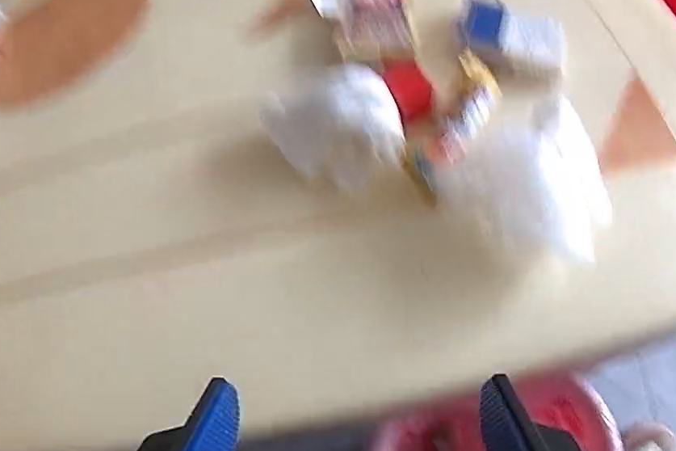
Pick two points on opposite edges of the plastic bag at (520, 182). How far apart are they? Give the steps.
Real size ~ 7.9 cm
Endpoints: (493, 129), (556, 253)
Size in the image = sqrt((556 - 493)**2 + (253 - 129)**2) = 139 px
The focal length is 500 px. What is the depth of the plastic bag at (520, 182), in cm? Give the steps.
Distance from the camera = focal length * real size / size in the image = 500 * 7.9 / 139 = 28.4 cm
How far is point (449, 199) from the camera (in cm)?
30.2
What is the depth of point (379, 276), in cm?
30.0
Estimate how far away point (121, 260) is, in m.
0.302
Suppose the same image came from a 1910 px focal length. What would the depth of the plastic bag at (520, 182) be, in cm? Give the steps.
Distance from the camera = focal length * real size / size in the image = 1910 * 7.9 / 139 = 108.6 cm
